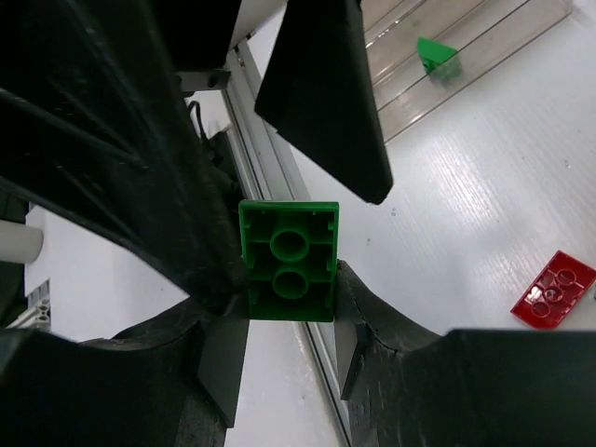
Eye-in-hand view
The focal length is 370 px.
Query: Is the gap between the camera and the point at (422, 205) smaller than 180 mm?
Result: No
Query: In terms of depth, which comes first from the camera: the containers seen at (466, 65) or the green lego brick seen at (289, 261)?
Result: The green lego brick
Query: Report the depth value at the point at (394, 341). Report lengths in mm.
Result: Approx. 69 mm
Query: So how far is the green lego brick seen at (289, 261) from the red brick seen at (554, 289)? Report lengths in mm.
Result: Approx. 266 mm
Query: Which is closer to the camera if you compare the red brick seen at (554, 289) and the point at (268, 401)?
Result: The red brick seen at (554, 289)
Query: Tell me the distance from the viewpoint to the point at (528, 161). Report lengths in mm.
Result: Approx. 338 mm
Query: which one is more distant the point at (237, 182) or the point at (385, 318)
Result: The point at (237, 182)
